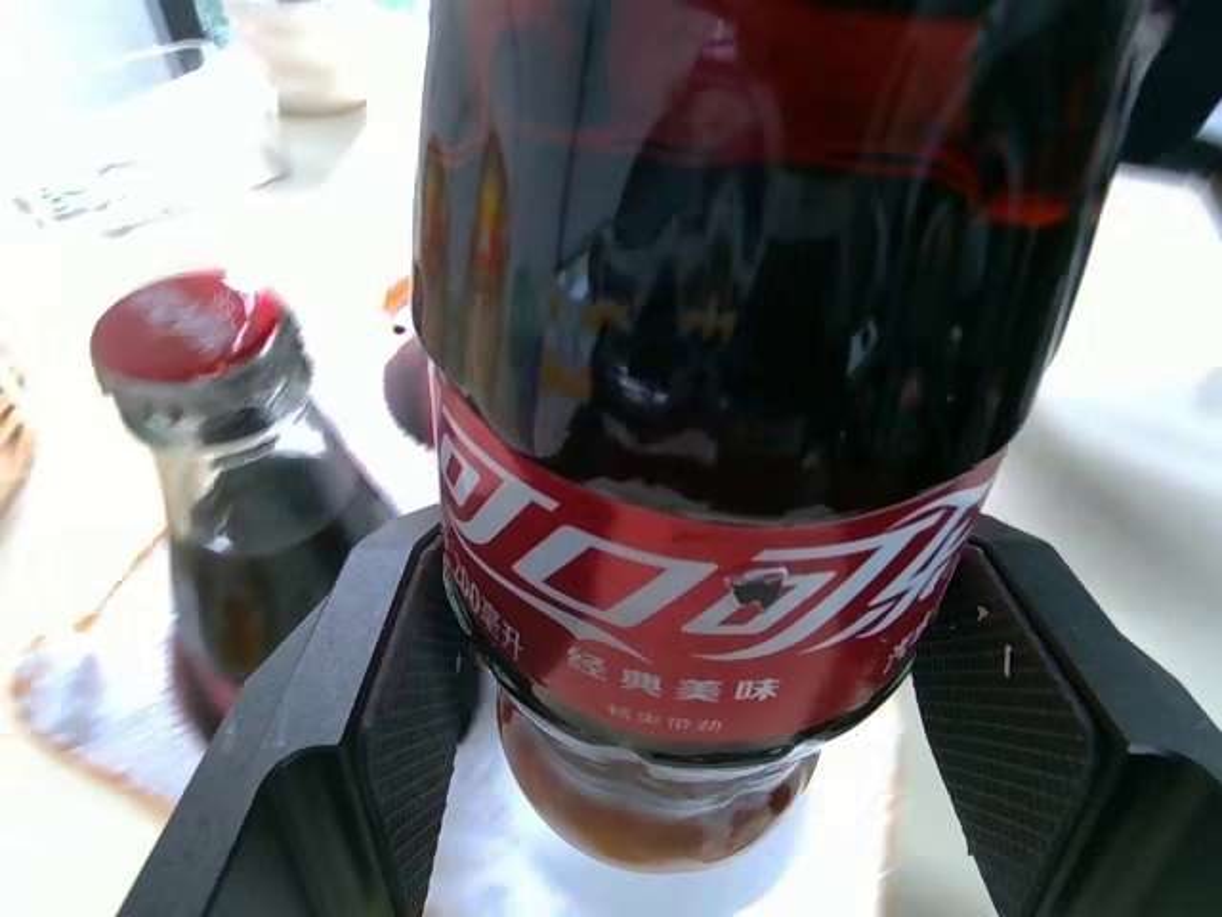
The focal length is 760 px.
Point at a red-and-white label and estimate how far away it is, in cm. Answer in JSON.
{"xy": [680, 629], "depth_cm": 5.8}
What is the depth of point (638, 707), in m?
0.064
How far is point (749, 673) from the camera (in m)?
0.061
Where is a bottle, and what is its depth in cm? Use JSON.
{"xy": [663, 511], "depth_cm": 5.3}
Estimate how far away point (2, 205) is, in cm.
37.8
